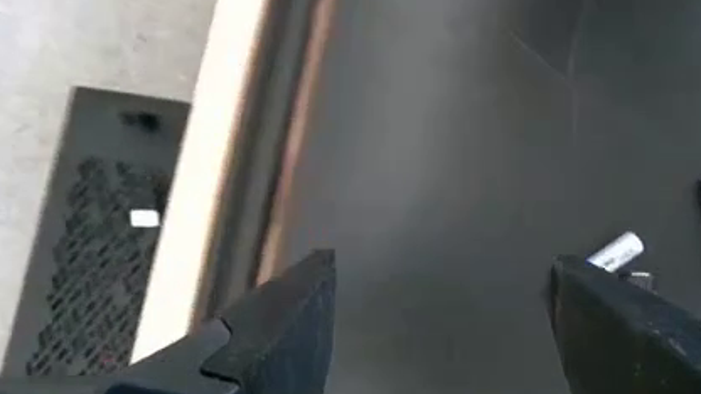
Depth of the surface at (607, 282) from the viewer?
a) 2.0 inches
b) 3.4 inches
b)
Find the distance between the surface at (329, 298) and the camera.
a) 7.2 inches
b) 13.5 inches
c) 3.9 inches
c)
How much more distant than the surface at (250, 278) is the surface at (34, 140)?
a) 71.9 inches
b) 19.6 inches
c) 137.9 inches
d) 37.5 inches
d)
Depth order question: does the surface at (354, 271) come after the surface at (122, 389) going away from the camera?
a) No
b) Yes
b)
Depth reading at the surface at (445, 212)?
a) 9.5 inches
b) 13.9 inches
a)
